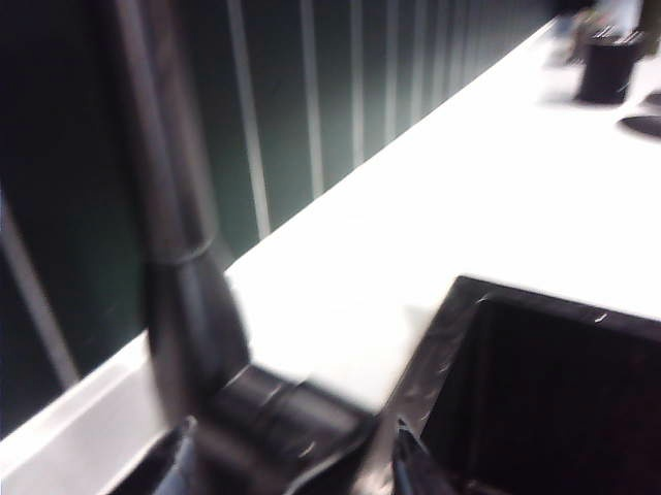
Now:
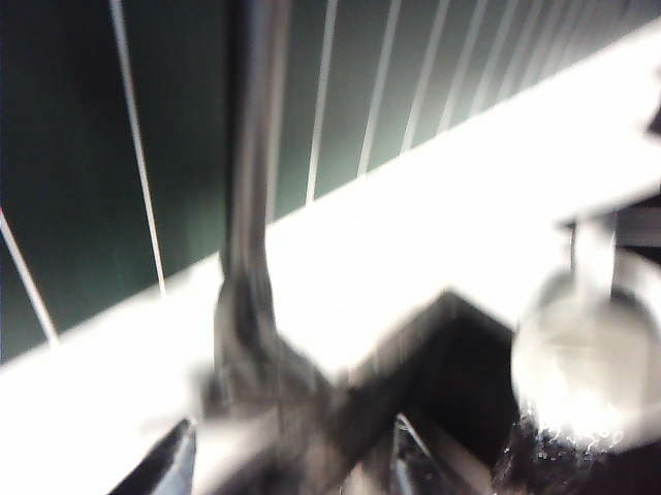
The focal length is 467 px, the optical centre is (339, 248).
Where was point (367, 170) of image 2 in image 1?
[324, 187]
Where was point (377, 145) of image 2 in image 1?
[327, 157]
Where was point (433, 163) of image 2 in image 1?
[393, 174]
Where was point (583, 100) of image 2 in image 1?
[509, 100]
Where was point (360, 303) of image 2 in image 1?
[369, 342]
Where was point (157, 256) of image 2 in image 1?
[51, 338]
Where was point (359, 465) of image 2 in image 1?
out of view
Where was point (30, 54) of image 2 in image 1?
out of view
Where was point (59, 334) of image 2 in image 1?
out of view
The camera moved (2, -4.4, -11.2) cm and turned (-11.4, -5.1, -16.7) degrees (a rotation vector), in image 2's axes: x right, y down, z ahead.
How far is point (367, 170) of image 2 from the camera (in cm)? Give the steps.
Same point in image 1: (324, 187)
Lens distortion: small
Corrected for the turn = (324, 187) rotated by (11.4, 5.1, 16.7) degrees = (398, 94)
Disparity in y = 94 - 170 = -76 px
Pixels from centre = 94 - 248 = -154 px
Depth = (focal length * move down - pixels from centre * move ahead) / disparity = (467 * (-4.4) - (-154) * (-11.2)) / (-76) = (-2054.8 - 1724.8) / (-76) = -3779.6 / (-76) = 49.7 cm
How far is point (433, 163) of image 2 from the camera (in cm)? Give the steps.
Same point in image 1: (393, 174)
Lens distortion: small
Corrected for the turn = (393, 174) rotated by (11.4, 5.1, 16.7) degrees = (474, 100)
Disparity in y = 100 - 163 = -63 px
Pixels from centre = 100 - 248 = -148 px
Depth = (focal length * move down - pixels from centre * move ahead) / disparity = (467 * (-4.4) - (-148) * (-11.2)) / (-63) = (-2054.8 - 1657.6) / (-63) = -3712.4 / (-63) = 58.9 cm
